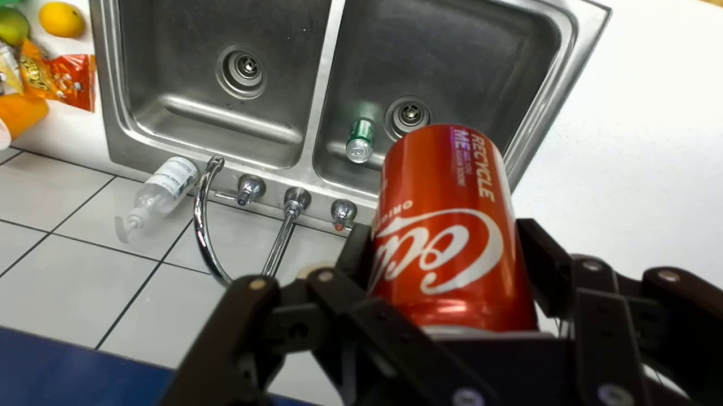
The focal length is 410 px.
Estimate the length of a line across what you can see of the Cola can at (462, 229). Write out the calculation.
Physical size ~ 5.1 cm
Edges: (373, 236), (514, 225)
Size in the image = sqrt((514 - 373)**2 + (236 - 225)**2) = 141 px
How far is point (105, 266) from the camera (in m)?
0.729
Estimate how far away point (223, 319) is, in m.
0.101
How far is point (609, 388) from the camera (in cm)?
7.1
